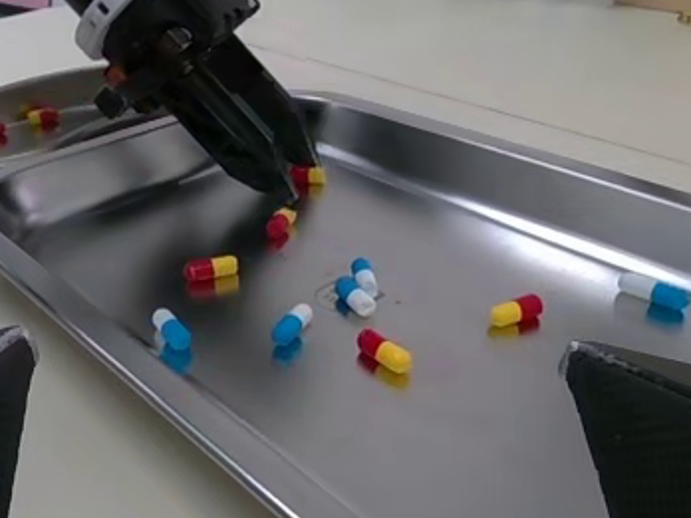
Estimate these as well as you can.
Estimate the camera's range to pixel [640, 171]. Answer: The depth at pixel [640, 171] is 14.6 in.
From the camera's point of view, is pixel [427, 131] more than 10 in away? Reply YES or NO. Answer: YES
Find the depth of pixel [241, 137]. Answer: In this image, the depth of pixel [241, 137] is roughly 13.0 in.
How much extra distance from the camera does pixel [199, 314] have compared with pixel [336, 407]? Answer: From the camera, pixel [199, 314] is more distant than pixel [336, 407] by 1.7 in.
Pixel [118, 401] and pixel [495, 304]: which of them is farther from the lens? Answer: From the camera's viewpoint, the farther of pixel [118, 401] and pixel [495, 304] is pixel [495, 304].
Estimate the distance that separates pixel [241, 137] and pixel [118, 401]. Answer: The Euclidean distance from pixel [241, 137] to pixel [118, 401] measures 5.7 in.
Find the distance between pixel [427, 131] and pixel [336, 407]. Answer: In the real scene, pixel [427, 131] and pixel [336, 407] are separated by 6.9 in, point to point.
